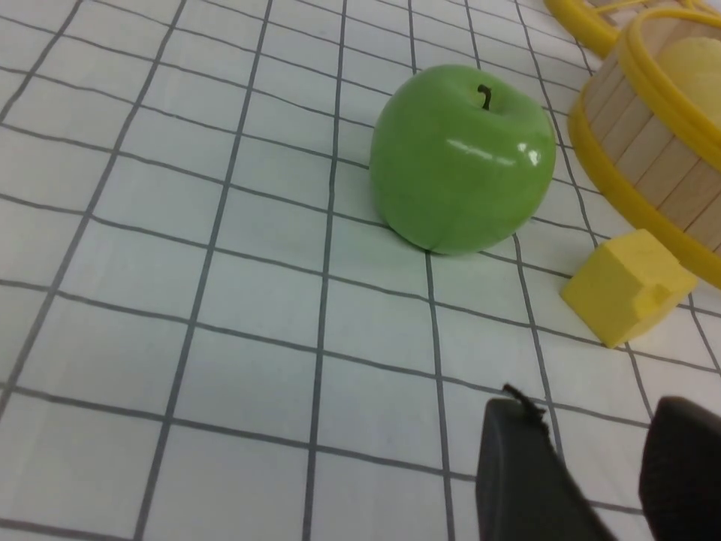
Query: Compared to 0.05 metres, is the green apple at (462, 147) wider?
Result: yes
